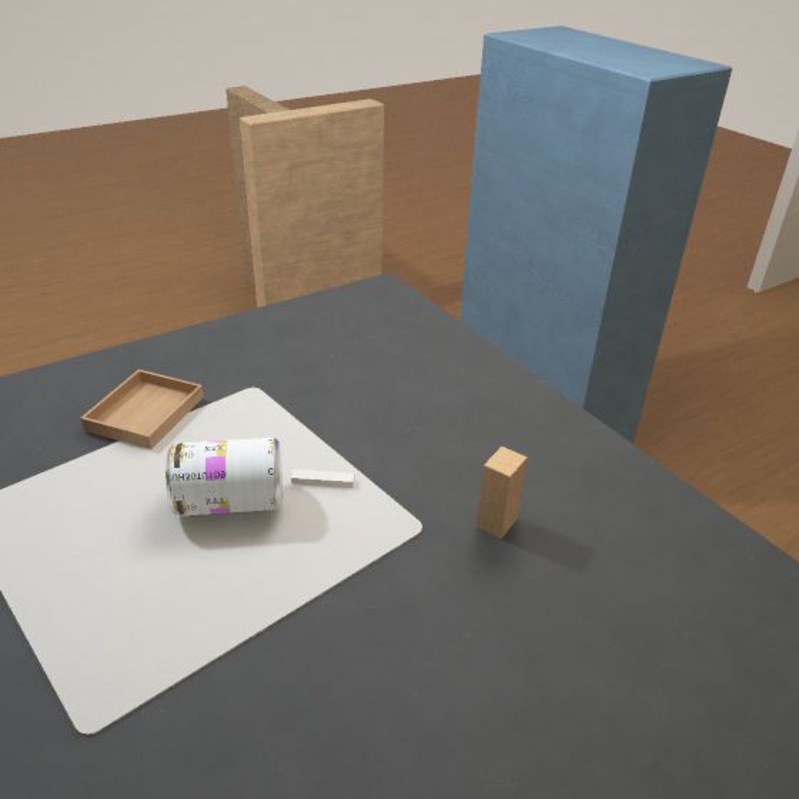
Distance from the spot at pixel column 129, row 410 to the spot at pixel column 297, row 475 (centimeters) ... 25.0 centimeters
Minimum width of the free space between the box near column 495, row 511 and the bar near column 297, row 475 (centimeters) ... 14.1 centimeters
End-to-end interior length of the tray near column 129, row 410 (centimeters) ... 10.5 centimeters
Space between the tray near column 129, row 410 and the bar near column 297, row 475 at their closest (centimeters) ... 17.2 centimeters
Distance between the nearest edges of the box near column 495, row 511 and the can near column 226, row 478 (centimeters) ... 20.0 centimeters
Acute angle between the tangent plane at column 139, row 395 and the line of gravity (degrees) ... 89 deg
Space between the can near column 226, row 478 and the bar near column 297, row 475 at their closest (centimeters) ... 1.0 centimeters
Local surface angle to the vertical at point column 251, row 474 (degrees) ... 42 deg
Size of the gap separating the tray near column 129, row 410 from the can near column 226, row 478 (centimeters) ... 7.7 centimeters
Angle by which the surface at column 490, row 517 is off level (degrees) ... 90 deg
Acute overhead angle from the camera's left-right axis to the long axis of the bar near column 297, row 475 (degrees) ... 4 deg
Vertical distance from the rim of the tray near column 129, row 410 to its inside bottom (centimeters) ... 1.6 centimeters
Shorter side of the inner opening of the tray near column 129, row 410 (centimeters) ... 8.7 centimeters
